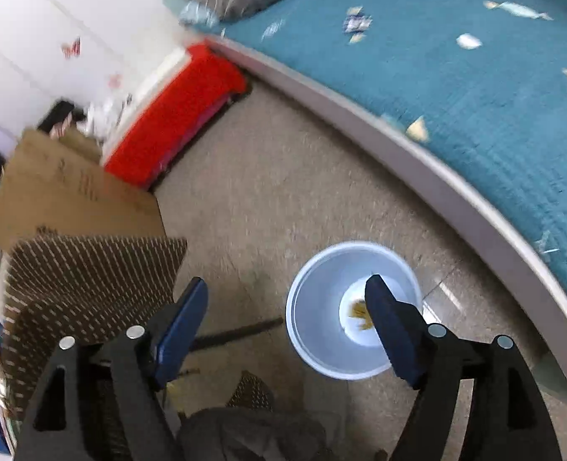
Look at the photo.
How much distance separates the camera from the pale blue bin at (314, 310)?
58 cm
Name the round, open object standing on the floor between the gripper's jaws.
A bucket or bin
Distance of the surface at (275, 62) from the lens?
53 cm
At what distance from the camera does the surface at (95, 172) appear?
94 cm
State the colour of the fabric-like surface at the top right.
Teal blue
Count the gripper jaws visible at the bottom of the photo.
There are two gripper jaws.
